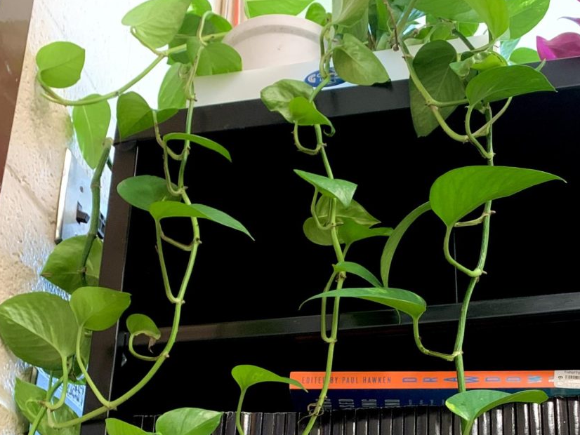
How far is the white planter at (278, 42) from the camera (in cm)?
91.9
